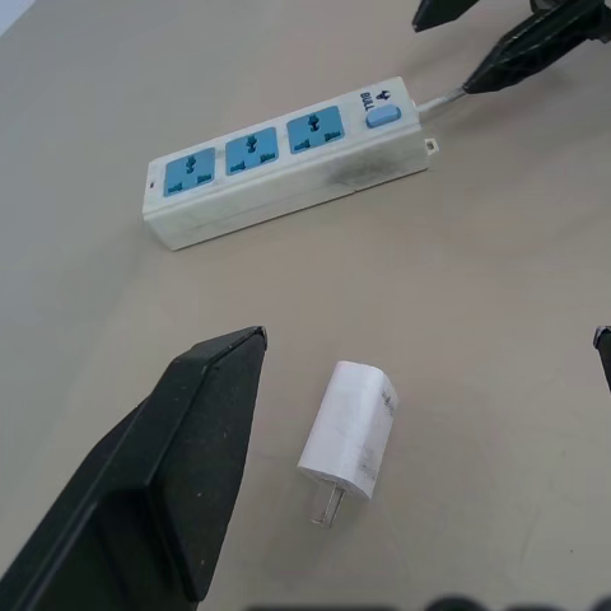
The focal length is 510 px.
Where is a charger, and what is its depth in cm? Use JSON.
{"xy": [350, 427], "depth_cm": 18.8}
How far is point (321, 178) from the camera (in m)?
0.295
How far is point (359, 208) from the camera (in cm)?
30.0
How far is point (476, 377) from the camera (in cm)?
22.5
